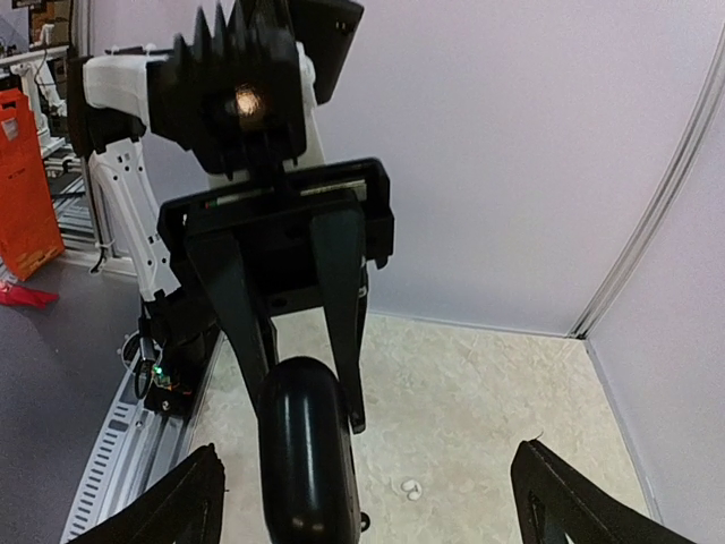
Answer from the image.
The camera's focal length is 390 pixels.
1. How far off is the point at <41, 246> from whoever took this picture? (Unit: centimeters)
roughly 56.1 cm
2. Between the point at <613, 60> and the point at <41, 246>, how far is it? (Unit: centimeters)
roughly 104.1 cm
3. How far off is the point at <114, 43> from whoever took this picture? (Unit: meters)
roughly 0.433 m
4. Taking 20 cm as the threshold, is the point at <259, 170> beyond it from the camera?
no
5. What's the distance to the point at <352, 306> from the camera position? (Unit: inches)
roughly 5.1 in
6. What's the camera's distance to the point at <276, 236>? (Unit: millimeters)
roughly 148 mm
